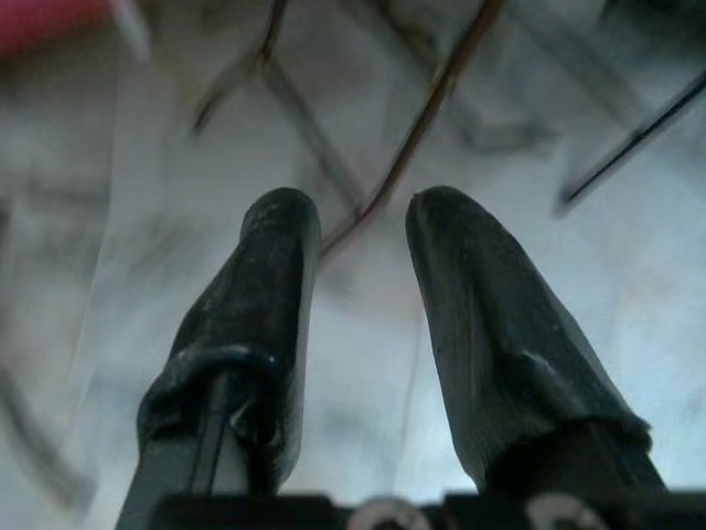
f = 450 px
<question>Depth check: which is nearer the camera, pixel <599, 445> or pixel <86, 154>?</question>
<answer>Pixel <599, 445></answer>
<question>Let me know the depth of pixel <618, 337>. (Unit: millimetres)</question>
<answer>About 778 millimetres</answer>
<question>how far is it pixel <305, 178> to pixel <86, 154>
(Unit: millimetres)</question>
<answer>About 469 millimetres</answer>
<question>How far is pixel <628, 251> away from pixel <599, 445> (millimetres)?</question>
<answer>About 907 millimetres</answer>
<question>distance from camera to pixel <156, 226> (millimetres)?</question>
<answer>About 860 millimetres</answer>
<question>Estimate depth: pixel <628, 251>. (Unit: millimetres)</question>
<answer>About 821 millimetres</answer>
